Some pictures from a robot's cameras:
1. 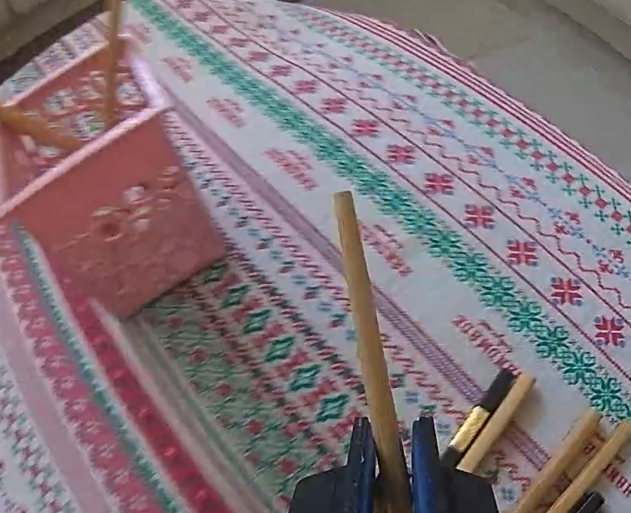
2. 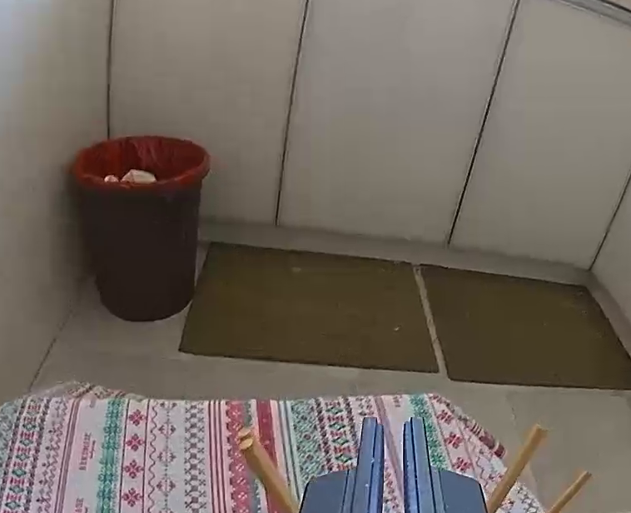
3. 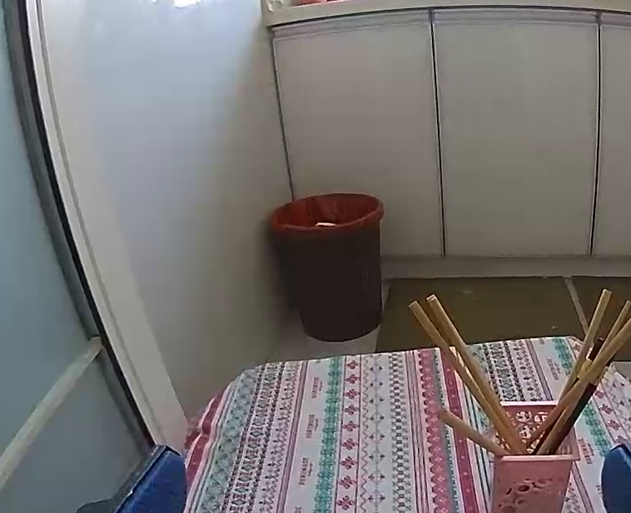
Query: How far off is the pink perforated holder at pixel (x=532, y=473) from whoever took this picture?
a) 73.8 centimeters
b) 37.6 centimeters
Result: b
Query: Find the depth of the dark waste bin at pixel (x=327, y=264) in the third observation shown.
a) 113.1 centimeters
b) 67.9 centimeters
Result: a
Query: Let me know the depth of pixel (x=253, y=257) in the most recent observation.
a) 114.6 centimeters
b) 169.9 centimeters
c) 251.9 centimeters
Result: a
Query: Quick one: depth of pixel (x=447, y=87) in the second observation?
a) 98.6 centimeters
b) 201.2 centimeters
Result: a
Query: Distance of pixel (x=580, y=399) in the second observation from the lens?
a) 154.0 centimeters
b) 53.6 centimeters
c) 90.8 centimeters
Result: c
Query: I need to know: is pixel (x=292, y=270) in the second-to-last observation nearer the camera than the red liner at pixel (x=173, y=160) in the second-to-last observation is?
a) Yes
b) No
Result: b
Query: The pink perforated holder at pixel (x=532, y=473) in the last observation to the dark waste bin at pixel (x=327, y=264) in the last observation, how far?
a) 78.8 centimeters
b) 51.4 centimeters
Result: a
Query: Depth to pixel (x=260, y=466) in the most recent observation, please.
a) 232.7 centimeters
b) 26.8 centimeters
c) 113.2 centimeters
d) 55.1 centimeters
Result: d
